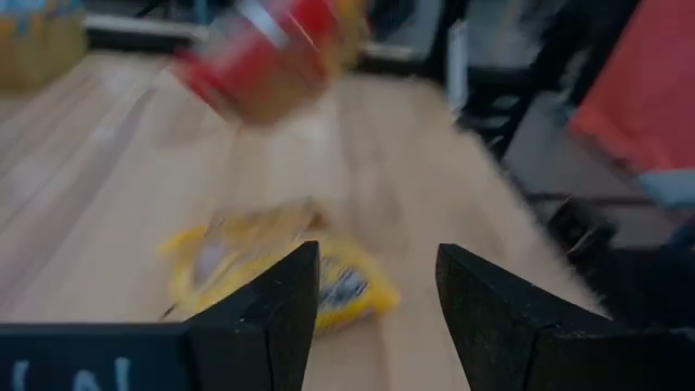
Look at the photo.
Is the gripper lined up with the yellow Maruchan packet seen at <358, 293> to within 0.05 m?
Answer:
Nope.
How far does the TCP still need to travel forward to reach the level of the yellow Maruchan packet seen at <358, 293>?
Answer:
0.122 m.
